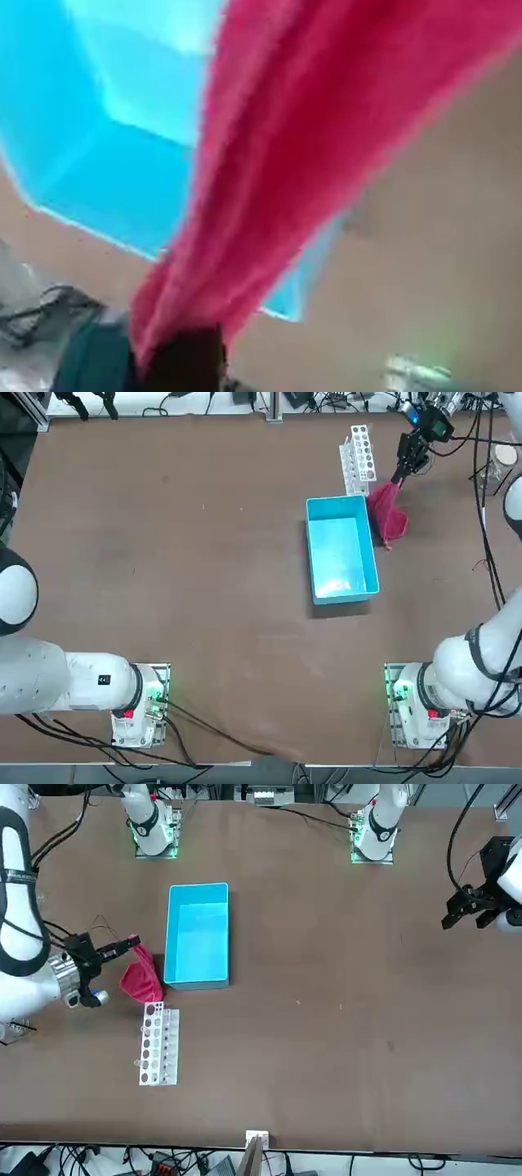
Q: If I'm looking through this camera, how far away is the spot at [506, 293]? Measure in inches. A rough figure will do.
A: 20 in
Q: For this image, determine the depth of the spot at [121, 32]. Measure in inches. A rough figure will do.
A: 20 in
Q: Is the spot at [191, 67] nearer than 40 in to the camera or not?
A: yes
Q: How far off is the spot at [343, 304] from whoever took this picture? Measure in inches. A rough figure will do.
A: 25 in
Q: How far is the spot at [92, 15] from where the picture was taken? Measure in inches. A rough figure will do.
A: 20 in
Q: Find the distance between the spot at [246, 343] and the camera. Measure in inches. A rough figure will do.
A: 32 in
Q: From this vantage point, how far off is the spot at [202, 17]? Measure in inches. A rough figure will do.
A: 18 in
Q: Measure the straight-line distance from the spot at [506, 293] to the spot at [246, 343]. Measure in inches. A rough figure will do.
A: 15 in
